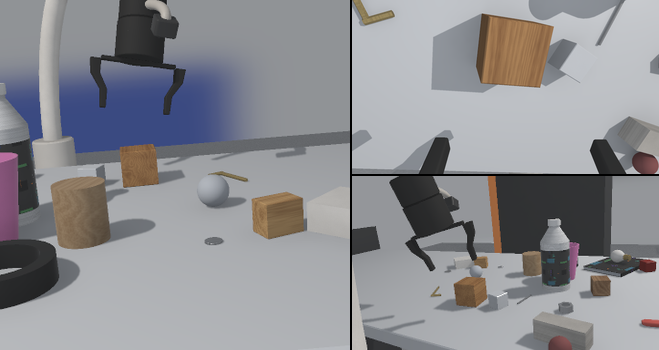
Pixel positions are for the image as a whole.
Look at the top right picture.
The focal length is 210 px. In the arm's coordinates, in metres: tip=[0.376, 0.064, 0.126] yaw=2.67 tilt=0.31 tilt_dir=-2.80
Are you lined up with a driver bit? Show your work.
Driver bit: at (610, 22)
Spot straight below the gripper: (494, 86)
Offset right in the picture ≈ 0.129 m
Offset up in the picture ≈ 0.068 m
Picture right, in the arm's axes = (cos(yaw), sin(yaw)) = (cos(2.67), sin(2.67)) = (-0.891, 0.454)
Picture up, in the arm's axes = (-sin(yaw), cos(yaw)) = (-0.454, -0.891)
Move = offset right × picture right + offset up × picture up = 0.129 × (-0.891, 0.454) + 0.068 × (-0.454, -0.891) = (-0.146, -0.002) m
New position = tip + move = (0.376, 0.064) + (-0.146, -0.002) = (0.230, 0.062) m
Length of the move = √((-0.146)² + (-0.002)²) = 0.146 m
Lined up (within 0.02 m)? 0.146 ≥ 0.02, so no
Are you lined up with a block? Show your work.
Block: at (572, 60)
Spot straight below the gripper: (494, 86)
Offset right in the picture ≈ 0.073 m
Offset up in the picture ≈ 0.035 m
Picture right, in the arm's axes = (cos(yaw), sin(yaw)) = (cos(2.67), sin(2.67)) = (-0.891, 0.454)
Picture up, in the arm's axes = (-sin(yaw), cos(yaw)) = (-0.454, -0.891)
Move = offset right × picture right + offset up × picture up = 0.073 × (-0.891, 0.454) + 0.035 × (-0.454, -0.891) = (-0.081, 0.002) m
New position = tip + move = (0.376, 0.064) + (-0.081, 0.002) = (0.295, 0.066) m
Length of the move = √((-0.081)² + 0.002²) = 0.081 m
Lined up (within 0.02 m)? 0.081 ≥ 0.02, so no
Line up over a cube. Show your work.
Cube: at (512, 51)
Spot straight below the gripper: (494, 86)
Offset right in the picture ≈ 0.006 m
Offset up in the picture ≈ 0.050 m
Picture right, in the arm's axes = (cos(yaw), sin(yaw)) = (cos(2.67), sin(2.67)) = (-0.891, 0.454)
Picture up, in the arm's axes = (-sin(yaw), cos(yaw)) = (-0.454, -0.891)
Move = offset right × picture right + offset up × picture up = 0.006 × (-0.891, 0.454) + 0.050 × (-0.454, -0.891) = (-0.028, -0.042) m
New position = tip + move = (0.376, 0.064) + (-0.028, -0.042) = (0.348, 0.022) m
Length of the move = √((-0.028)² + (-0.042)²) = 0.050 m
Lined up already (within 0.02 m)? 0.050 ≥ 0.02, so no
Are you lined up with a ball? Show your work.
Ball: at (645, 163)
Spot straight below the gripper: (494, 86)
Offset right in the picture ≈ 0.211 m
Offset up in the picture ≈ -0.123 m
Picture right, in the arm's axes = (cos(yaw), sin(yaw)) = (cos(2.67), sin(2.67)) = (-0.891, 0.454)
Picture up, in the arm's axes = (-sin(yaw), cos(yaw)) = (-0.454, -0.891)
Move = offset right × picture right + offset up × picture up = 0.211 × (-0.891, 0.454) + (-0.123) × (-0.454, -0.891) = (-0.132, 0.205) m
New position = tip + move = (0.376, 0.064) + (-0.132, 0.205) = (0.244, 0.269) m
Length of the move = √((-0.132)² + 0.205²) = 0.244 m
Lined up (within 0.02 m)? 0.244 ≥ 0.02, so no
